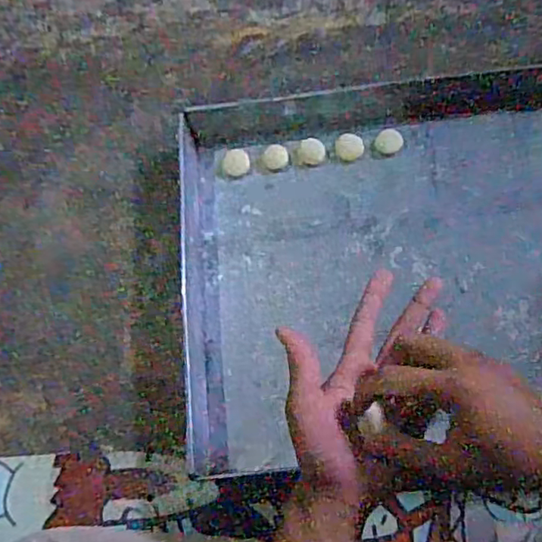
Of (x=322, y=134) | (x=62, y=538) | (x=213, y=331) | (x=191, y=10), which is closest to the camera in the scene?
(x=62, y=538)

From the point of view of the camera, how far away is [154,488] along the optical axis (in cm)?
58.9

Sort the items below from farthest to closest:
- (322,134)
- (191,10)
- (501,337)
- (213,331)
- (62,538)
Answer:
(191,10) → (322,134) → (213,331) → (501,337) → (62,538)

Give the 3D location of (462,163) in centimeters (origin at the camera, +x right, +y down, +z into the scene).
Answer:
(22.2, -12.3, 66.0)

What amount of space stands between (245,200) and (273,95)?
0.142 meters

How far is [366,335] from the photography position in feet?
1.405

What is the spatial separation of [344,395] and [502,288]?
28.6 centimetres

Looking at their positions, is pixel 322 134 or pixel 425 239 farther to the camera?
pixel 322 134

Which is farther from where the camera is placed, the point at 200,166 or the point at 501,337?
the point at 200,166

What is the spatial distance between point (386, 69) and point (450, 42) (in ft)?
0.274

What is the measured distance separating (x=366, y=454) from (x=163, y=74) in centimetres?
58.0

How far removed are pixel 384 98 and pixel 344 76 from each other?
0.061 metres

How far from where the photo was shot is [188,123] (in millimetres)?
735

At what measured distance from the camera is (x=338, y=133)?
0.711 m

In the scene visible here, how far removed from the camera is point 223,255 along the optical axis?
67.3cm

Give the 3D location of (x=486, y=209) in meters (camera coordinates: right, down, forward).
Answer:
(0.241, -0.069, 0.629)

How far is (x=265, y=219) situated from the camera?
689mm

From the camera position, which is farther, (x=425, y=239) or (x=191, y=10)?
(x=191, y=10)

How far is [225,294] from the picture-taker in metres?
0.656

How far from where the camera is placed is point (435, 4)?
29.62 inches

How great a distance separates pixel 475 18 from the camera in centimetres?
71.9

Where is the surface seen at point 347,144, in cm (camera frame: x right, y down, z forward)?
(9.4, -14.5, 70.5)

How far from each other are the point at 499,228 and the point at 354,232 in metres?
0.162
